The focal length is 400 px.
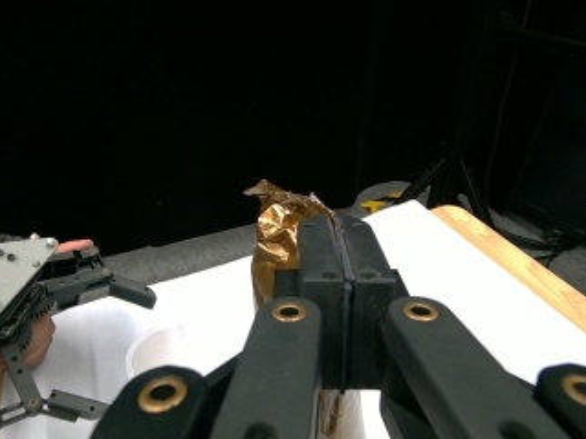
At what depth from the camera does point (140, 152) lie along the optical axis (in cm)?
115.6

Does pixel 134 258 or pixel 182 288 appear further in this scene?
pixel 134 258

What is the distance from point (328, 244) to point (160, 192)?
124.0 centimetres

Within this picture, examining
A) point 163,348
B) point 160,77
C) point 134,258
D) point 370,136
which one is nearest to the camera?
point 163,348

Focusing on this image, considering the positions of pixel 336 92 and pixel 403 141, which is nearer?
pixel 336 92

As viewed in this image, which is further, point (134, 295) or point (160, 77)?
point (160, 77)

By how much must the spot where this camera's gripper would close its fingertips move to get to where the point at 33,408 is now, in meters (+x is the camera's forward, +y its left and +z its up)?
(0.149, 0.180, -0.118)

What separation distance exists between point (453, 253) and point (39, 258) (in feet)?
1.371

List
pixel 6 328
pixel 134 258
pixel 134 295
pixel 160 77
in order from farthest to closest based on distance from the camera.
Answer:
pixel 134 258 → pixel 160 77 → pixel 134 295 → pixel 6 328

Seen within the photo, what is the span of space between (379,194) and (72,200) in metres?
1.124

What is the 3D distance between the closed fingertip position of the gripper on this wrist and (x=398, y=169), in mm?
1592

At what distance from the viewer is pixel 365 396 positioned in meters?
0.330

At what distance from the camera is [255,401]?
5.0 cm

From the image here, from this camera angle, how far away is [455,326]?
0.214 ft

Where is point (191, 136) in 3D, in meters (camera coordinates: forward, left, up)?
(1.184, 0.301, 0.247)

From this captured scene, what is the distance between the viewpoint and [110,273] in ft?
1.096

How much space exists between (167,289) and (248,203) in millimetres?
982

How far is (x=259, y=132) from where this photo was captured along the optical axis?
125.8cm

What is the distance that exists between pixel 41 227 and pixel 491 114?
1449 mm

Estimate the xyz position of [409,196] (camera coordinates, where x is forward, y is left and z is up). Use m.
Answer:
(1.422, -0.417, 0.082)

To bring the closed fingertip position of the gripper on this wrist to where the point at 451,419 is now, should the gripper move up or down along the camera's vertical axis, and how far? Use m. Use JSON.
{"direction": "down", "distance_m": 0.019}

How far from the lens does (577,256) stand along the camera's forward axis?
143.1 cm

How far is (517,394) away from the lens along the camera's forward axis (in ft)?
0.167

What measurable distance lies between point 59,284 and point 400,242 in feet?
1.197

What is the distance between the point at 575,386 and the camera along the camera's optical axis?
0.173 feet

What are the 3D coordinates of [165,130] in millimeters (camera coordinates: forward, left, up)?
(1146, 365, 255)

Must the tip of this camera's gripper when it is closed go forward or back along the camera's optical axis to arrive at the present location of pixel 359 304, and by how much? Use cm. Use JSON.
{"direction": "back", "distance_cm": 3.4}
